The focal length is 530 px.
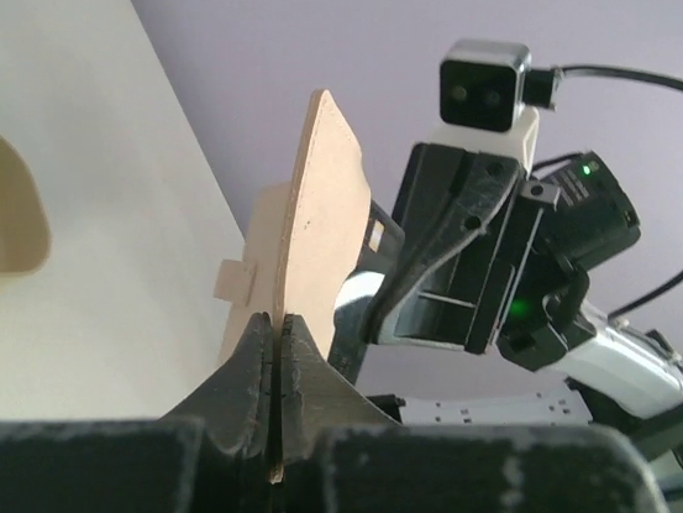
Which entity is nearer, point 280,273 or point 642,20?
point 280,273

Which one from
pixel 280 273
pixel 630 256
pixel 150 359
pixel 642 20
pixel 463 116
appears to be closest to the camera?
pixel 280 273

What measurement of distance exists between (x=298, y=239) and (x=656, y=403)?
49.3 cm

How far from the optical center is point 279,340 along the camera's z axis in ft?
0.41

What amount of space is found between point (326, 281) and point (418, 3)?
67.1 cm

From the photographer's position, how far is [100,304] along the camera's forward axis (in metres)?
0.41

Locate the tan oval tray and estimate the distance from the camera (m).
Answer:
[11, 166], 0.320 m

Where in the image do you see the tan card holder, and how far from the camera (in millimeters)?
(320,209), 162 millimeters

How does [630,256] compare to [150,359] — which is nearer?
[150,359]

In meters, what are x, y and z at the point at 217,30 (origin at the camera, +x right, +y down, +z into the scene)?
(-0.183, -0.333, 0.766)

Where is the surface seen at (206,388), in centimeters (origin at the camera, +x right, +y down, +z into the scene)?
(-2.3, 2.3, 9.0)

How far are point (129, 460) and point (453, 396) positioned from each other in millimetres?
888

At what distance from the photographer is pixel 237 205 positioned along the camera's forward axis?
2.686 feet

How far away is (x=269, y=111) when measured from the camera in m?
0.79

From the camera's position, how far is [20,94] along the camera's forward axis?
0.41 metres

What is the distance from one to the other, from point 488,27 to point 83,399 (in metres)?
0.68

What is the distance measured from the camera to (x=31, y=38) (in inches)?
18.14

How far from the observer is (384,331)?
226 mm

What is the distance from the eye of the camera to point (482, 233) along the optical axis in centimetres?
27.6
